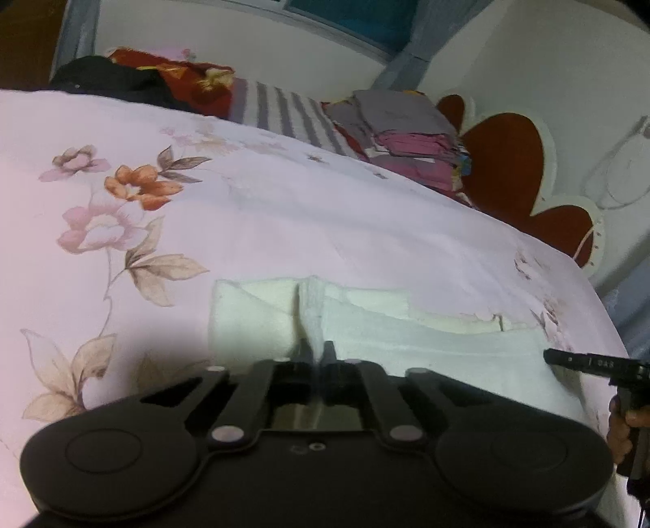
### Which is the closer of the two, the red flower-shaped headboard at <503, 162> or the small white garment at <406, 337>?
Closer: the small white garment

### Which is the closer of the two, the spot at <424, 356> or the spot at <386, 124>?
Closer: the spot at <424, 356>

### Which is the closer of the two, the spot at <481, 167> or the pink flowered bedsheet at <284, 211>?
Closer: the pink flowered bedsheet at <284, 211>

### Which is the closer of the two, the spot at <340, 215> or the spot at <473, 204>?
Closer: the spot at <340, 215>

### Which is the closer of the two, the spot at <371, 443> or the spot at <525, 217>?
Closer: the spot at <371, 443>

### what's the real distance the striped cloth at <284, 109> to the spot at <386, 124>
Close to 18 in.

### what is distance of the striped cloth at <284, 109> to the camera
Close to 48 in.

